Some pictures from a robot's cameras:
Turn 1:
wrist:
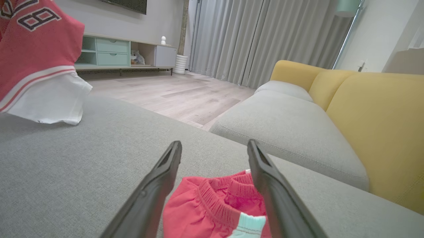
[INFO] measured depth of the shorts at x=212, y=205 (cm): 15
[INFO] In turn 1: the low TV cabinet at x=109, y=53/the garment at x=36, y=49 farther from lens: low TV cabinet
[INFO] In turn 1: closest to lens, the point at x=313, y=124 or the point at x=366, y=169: point at x=366, y=169
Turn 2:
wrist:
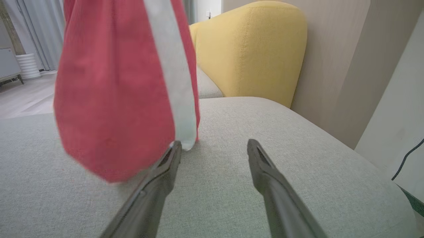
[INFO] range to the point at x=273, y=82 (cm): 70
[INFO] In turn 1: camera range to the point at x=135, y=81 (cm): 224
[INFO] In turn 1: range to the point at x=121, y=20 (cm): 220
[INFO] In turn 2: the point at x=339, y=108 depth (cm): 63
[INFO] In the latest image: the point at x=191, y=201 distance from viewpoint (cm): 22
